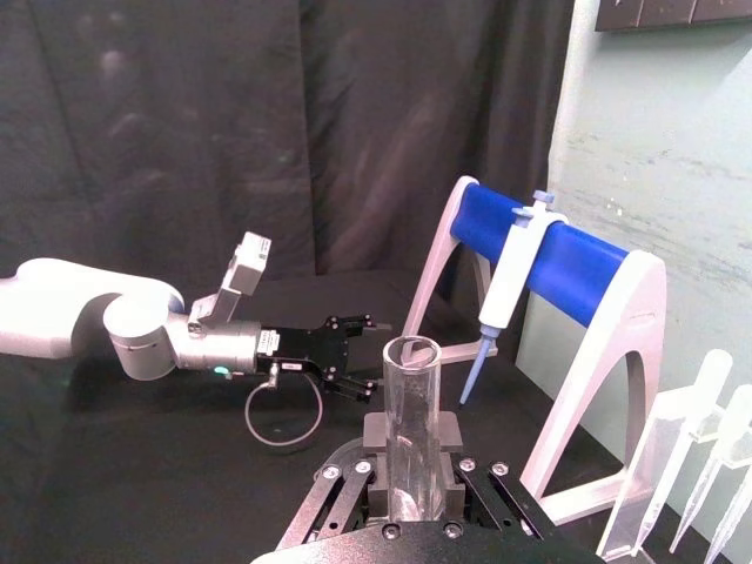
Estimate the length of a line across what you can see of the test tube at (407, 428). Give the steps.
True size ≈ 1.5 cm
Endpoints: (387, 429), (438, 428)
Apparent size = sqrt((438 - 387)^2 + (429 - 428)^2) = 51 px
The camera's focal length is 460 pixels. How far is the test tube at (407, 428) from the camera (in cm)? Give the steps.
Distance from the camera = focal length * true size / apparent size = 460 * 1.5 / 51 = 13.5 cm
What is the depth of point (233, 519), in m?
0.438
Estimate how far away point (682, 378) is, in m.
0.750
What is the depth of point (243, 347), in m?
0.482
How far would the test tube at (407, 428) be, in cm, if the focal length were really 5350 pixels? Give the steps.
Distance from the camera = focal length * true size / apparent size = 5350 * 1.5 / 51 = 157.4 cm
